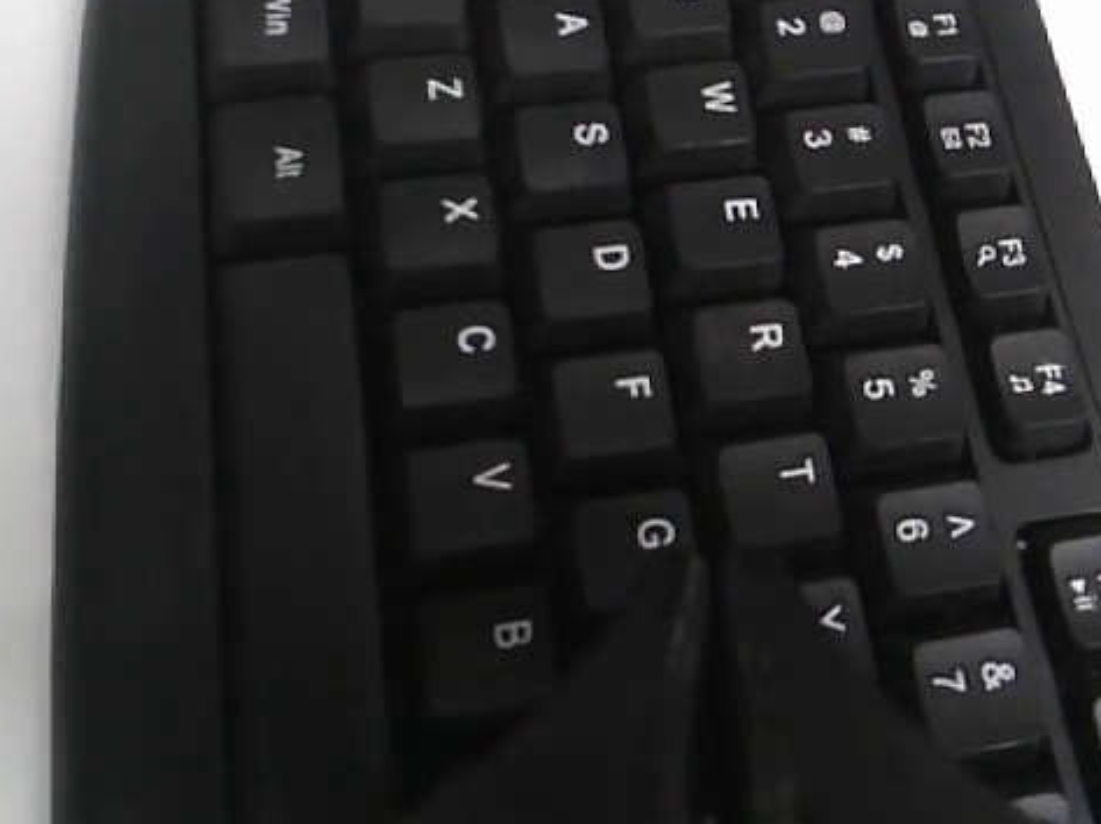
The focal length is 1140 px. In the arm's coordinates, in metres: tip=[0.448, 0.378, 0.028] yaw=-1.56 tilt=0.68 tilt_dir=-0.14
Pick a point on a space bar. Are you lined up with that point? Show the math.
Space bar: pixel (310, 769)
Spot straight below the gripper: (692, 700)
Error right in the image: about -0.042 m
Error up in the image: about -0.008 m
Image right, in the arm's axes = (cos(yaw), sin(yaw)) = (cos(-1.56), sin(-1.56)) = (0.011, -1.000)
Image up, in the arm's axes = (-sin(yaw), cos(yaw)) = (1.000, 0.011)
Move = error right * image right + error up * image up = -0.042 * (0.011, -1.000) + (-0.008) * (1.000, 0.011) = (-0.008, 0.042) m
New position = tip + move = (0.448, 0.378) + (-0.008, 0.042) = (0.440, 0.420) m
Distance to move = sqrt((-0.008)^2 + 0.042^2) = 0.043 m
Lined up (within 0.02 m)? 0.043 >= 0.02, so no
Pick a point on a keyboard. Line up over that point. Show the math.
Keyboard: pixel (564, 222)
Spot straight below the gripper: (692, 700)
Error right in the image: about -0.018 m
Error up in the image: about 0.062 m
Image right, in the arm's axes = (cos(yaw), sin(yaw)) = (cos(-1.56), sin(-1.56)) = (0.011, -1.000)
Image up, in the arm's axes = (-sin(yaw), cos(yaw)) = (1.000, 0.011)
Move = error right * image right + error up * image up = -0.018 * (0.011, -1.000) + 0.062 * (1.000, 0.011) = (0.062, 0.019) m
New position = tip + move = (0.448, 0.378) + (0.062, 0.019) = (0.510, 0.397) m
Distance to move = sqrt(0.062^2 + 0.019^2) = 0.065 m
Lined up already (within 0.02 m)? 0.065 >= 0.02, so no
